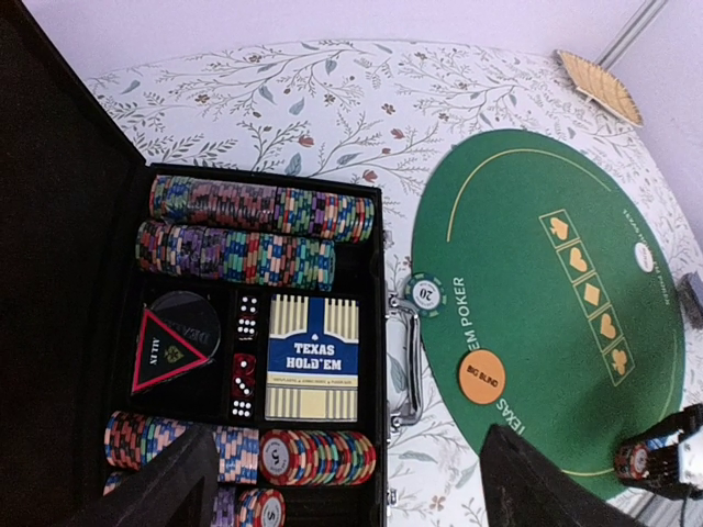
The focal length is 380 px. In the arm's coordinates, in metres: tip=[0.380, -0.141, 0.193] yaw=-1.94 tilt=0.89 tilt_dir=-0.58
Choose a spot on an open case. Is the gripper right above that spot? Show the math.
Open case: pixel (66, 306)
Spot straight below the gripper: (291, 428)
Gap right in the picture: about -0.159 m
Gap up in the picture: about 0.061 m
Picture right, in the arm's axes = (cos(yaw), sin(yaw)) = (cos(-1.94), sin(-1.94)) = (-0.361, -0.933)
Picture up, in the arm's axes = (-sin(yaw), cos(yaw)) = (0.933, -0.361)
Move = gap right * picture right + gap up * picture up = -0.159 * (-0.361, -0.933) + 0.061 * (0.933, -0.361) = (0.114, 0.126) m
New position = tip + move = (0.380, -0.141) + (0.114, 0.126) = (0.494, -0.015) m
Length of the move = sqrt(0.114^2 + 0.126^2) = 0.170 m
Lined up (within 0.02 m)? 0.170 >= 0.02, so no
